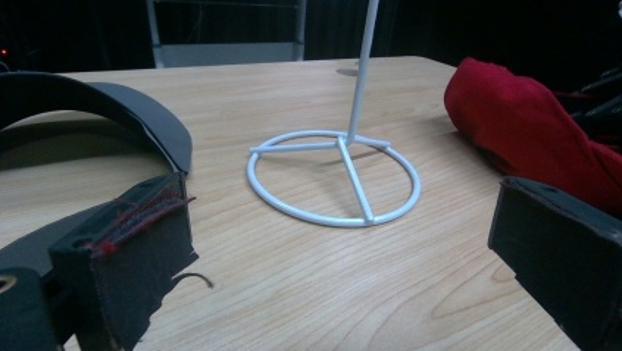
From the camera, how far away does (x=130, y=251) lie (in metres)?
0.063

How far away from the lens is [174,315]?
0.472ft

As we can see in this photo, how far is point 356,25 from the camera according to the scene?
241.4cm

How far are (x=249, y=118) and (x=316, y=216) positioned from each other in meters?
0.173

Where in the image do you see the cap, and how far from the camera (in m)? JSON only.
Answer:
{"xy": [519, 125], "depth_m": 0.254}

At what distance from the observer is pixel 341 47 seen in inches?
96.72

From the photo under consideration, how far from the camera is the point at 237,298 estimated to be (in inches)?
6.06

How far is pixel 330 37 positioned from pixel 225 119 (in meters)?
2.260

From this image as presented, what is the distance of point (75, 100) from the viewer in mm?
225

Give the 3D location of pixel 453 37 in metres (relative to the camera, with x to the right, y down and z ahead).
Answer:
(0.638, -0.618, 1.423)

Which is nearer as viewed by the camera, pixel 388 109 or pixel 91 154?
pixel 91 154

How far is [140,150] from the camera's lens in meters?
0.260

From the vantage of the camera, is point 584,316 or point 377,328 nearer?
point 584,316

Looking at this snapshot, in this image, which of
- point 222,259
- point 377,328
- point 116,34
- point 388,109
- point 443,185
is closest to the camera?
point 377,328

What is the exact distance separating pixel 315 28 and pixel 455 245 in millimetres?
2348

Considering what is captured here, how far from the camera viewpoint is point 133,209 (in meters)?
0.067

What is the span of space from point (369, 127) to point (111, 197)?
0.247 meters

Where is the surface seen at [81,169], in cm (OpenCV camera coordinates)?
(-16.6, -0.4, 22.9)
